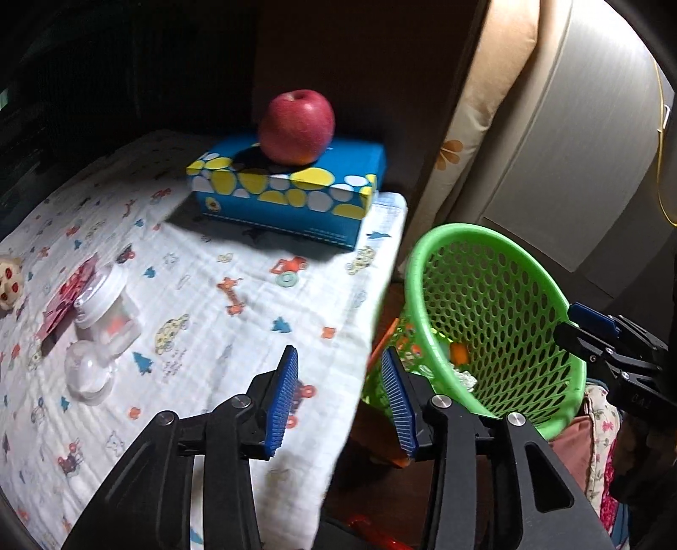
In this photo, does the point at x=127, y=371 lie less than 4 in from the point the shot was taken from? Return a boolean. False
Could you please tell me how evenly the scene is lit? The lighting is uneven, with bright areas in the middle and deep shadow in the background.
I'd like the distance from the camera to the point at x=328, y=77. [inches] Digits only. 10.9
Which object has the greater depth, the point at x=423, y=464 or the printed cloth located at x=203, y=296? point at x=423, y=464
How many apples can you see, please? There is one apple.
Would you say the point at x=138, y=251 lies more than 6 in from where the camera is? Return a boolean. True
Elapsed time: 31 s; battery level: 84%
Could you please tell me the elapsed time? 31 seconds
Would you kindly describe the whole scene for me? A white cloth with a colourful print covers a surface, with a red fruit resting on a blue box decorated with yellow and white spots. A clear container with a white lid lies to the left, and a green perforated plastic basket stands to the right. Black gripper fingers with blue pads reach in from the bottom of the view.
